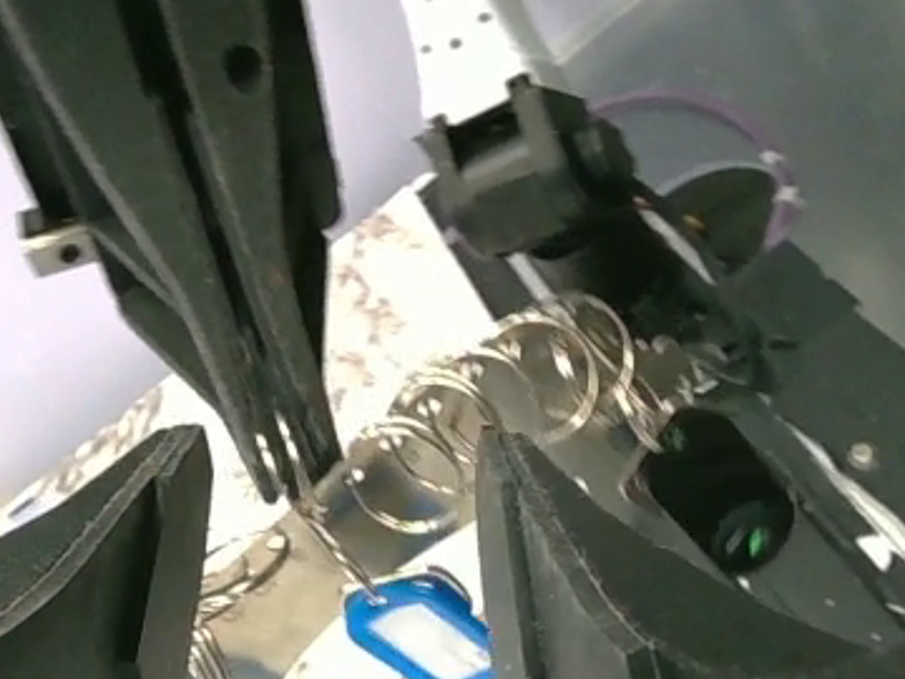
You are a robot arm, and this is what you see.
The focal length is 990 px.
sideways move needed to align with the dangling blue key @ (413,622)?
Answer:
0.5 inches right.
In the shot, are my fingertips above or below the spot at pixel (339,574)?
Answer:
The fingertips appear above the spot at pixel (339,574) in the shot.
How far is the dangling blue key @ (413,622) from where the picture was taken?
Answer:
It's about 7.1 inches away.
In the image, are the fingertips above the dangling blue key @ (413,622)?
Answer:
Yes.
